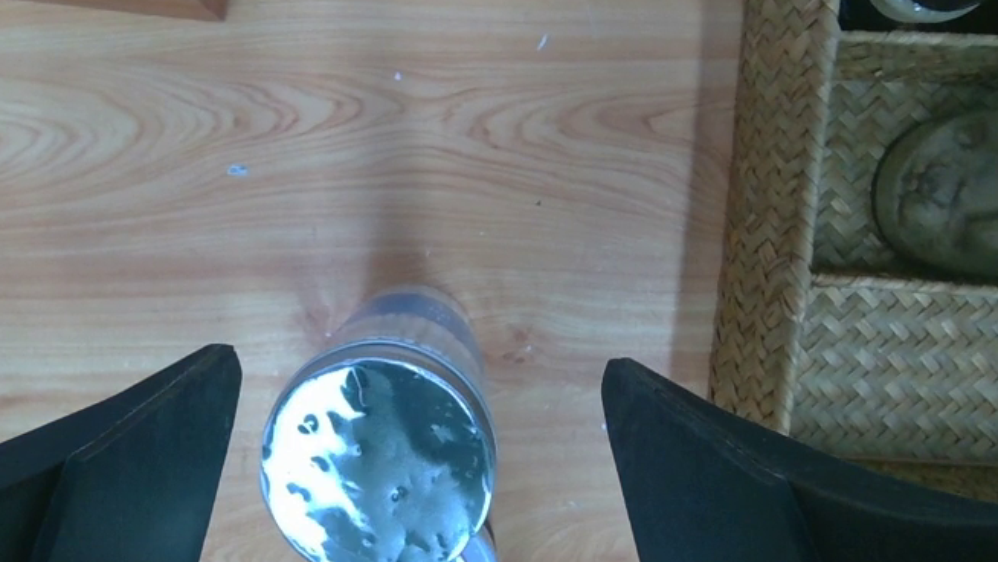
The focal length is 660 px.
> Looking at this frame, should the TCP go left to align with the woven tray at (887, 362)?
No
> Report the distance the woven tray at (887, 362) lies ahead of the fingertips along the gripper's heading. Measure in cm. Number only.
8.5
